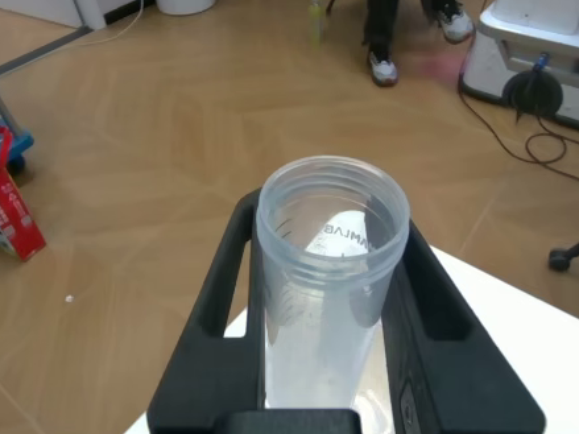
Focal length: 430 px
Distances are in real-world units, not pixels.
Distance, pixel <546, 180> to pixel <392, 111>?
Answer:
0.61 metres
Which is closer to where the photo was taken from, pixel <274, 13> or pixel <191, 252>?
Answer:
pixel <191, 252>
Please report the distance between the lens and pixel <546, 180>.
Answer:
1.41 metres
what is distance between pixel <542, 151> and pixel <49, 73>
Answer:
2.23 metres
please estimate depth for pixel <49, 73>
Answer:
2.11 metres
